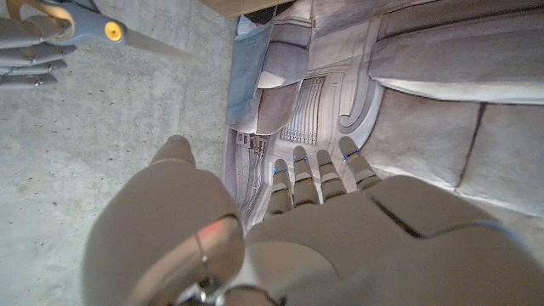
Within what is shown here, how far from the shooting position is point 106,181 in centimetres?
68.2

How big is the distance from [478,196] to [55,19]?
629 mm

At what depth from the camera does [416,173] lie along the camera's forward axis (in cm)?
38.6

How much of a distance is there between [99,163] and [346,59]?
83.8 centimetres

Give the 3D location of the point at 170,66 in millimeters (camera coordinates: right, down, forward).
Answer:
(-371, -319, 719)

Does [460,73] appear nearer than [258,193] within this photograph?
Yes

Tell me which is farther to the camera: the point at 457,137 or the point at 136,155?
the point at 136,155

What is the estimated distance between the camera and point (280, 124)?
66.7 centimetres

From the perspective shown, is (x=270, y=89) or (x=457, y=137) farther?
(x=270, y=89)

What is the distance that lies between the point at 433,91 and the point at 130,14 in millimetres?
848

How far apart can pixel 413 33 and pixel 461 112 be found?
16.5 cm

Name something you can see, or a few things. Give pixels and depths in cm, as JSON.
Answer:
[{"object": "scissors", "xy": [101, 31], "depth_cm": 20.7}]

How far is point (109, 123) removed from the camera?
642 millimetres

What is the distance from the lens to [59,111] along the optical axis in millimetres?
556

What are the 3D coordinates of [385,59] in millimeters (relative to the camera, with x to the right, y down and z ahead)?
(253, -194, 406)

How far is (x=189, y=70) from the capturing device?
773mm

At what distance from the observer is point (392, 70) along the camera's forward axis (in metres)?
0.400

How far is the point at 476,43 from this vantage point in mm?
309
